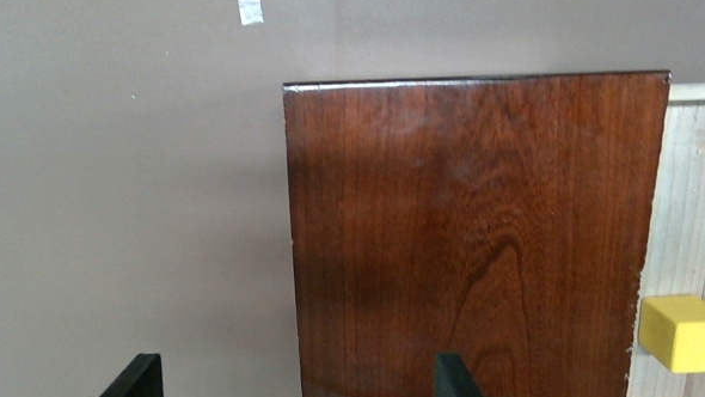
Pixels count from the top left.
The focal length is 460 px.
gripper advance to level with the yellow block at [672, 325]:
0.229 meters.
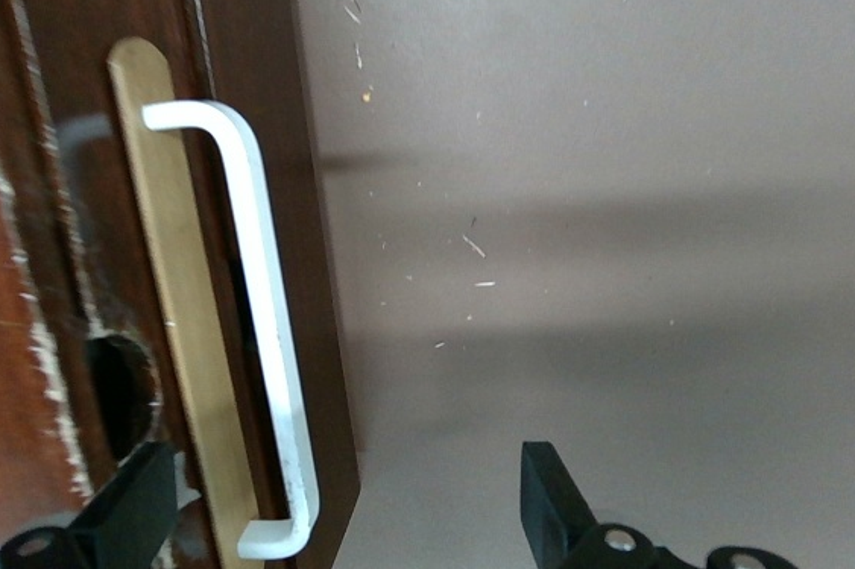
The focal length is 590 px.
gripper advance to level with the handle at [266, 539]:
0.047 meters.
